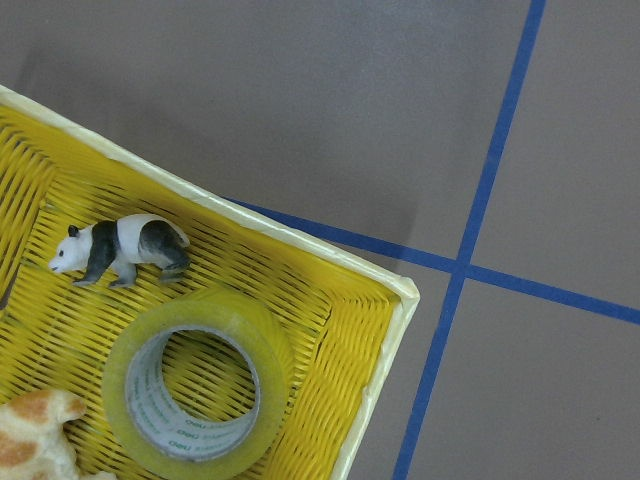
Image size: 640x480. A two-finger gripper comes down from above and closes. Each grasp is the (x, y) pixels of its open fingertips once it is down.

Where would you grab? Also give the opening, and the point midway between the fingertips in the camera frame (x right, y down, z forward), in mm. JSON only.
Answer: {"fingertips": [[88, 206], [121, 306]], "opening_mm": 71, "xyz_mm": [-145, 12, 310]}

